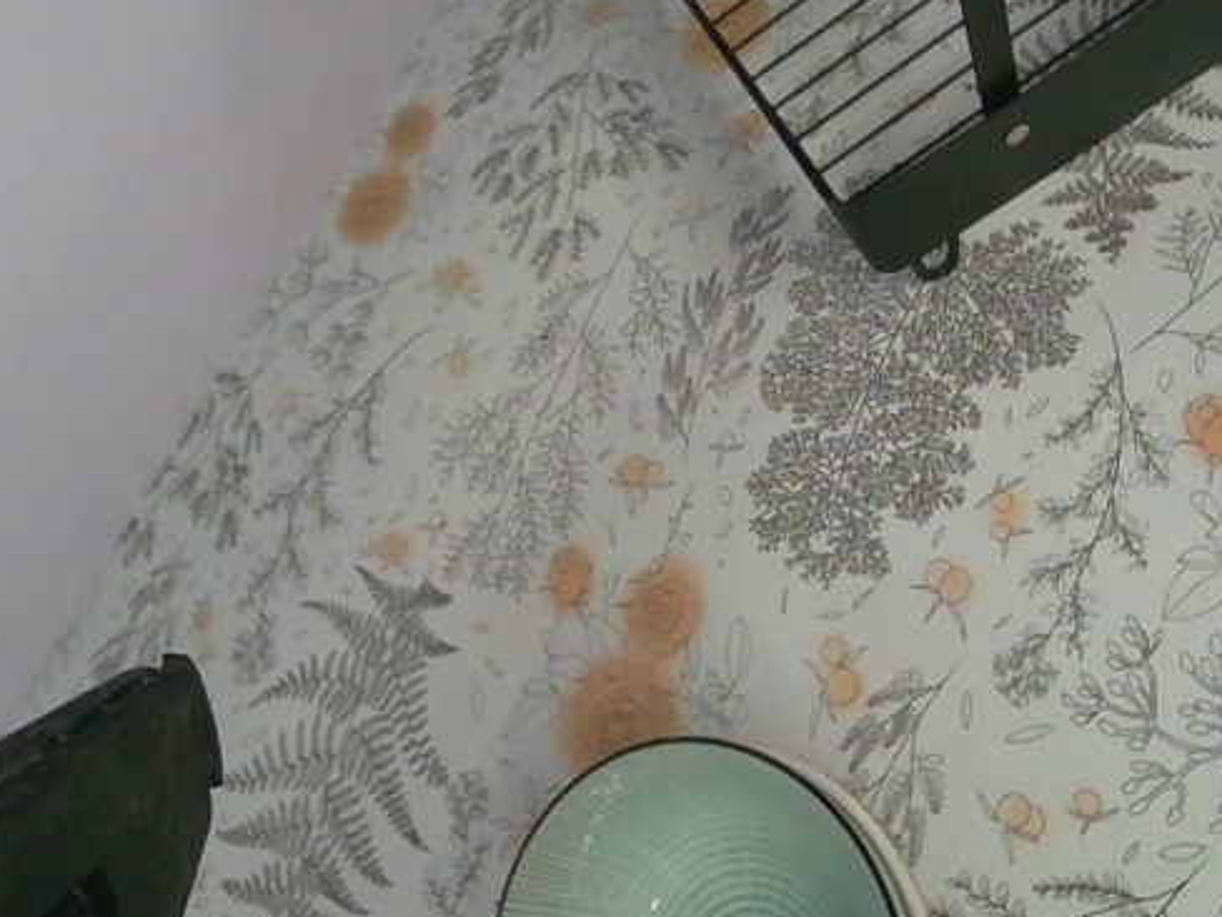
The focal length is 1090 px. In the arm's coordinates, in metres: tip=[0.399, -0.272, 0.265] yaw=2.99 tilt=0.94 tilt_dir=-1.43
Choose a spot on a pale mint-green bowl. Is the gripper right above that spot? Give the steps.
Pale mint-green bowl: pixel (699, 840)
Spot straight below the gripper: (1049, 807)
Offset right in the image ≈ -0.089 m
Offset up in the image ≈ -0.008 m
Image right, in the arm's axes = (cos(yaw), sin(yaw)) = (cos(2.99), sin(2.99)) = (-0.989, 0.151)
Image up, in the arm's axes = (-sin(yaw), cos(yaw)) = (-0.151, -0.989)
Move = offset right × image right + offset up × image up = -0.089 × (-0.989, 0.151) + (-0.008) × (-0.151, -0.989) = (0.089, -0.006) m
Goal = tip + move = (0.399, -0.272) + (0.089, -0.006) = (0.488, -0.278) m
Distance to move = √(0.089² + (-0.006)²) = 0.089 m
Lined up (within 0.02 m)? 0.089 ≥ 0.02, so no
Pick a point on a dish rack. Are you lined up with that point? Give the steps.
Dish rack: pixel (1060, 18)
Spot straight below the gripper: (1049, 807)
Offset right in the image ≈ 0.042 m
Offset up in the image ≈ 0.264 m
Image right, in the arm's axes = (cos(yaw), sin(yaw)) = (cos(2.99), sin(2.99)) = (-0.989, 0.151)
Image up, in the arm's axes = (-sin(yaw), cos(yaw)) = (-0.151, -0.989)
Move = offset right × image right + offset up × image up = 0.042 × (-0.989, 0.151) + 0.264 × (-0.151, -0.989) = (-0.081, -0.255) m
Goal = tip + move = (0.399, -0.272) + (-0.081, -0.255) = (0.318, -0.527) m
Distance to move = √((-0.081)² + (-0.255)²) = 0.268 m
Lined up (within 0.02 m)? 0.268 ≥ 0.02, so no
